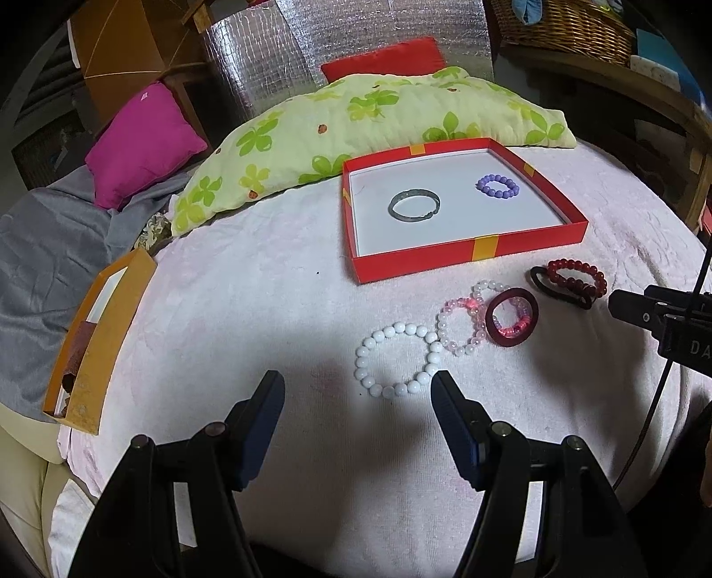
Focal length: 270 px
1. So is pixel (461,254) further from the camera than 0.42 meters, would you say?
No
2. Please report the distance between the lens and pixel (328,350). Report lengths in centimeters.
Depth: 23.0 centimeters.
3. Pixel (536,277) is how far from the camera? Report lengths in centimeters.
It's 21.0 centimeters away.
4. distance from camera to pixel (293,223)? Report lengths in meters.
That's 0.375 meters.
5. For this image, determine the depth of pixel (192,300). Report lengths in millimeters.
Somewhere near 326 millimeters.
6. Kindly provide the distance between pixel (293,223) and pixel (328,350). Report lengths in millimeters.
Just about 223 millimeters.
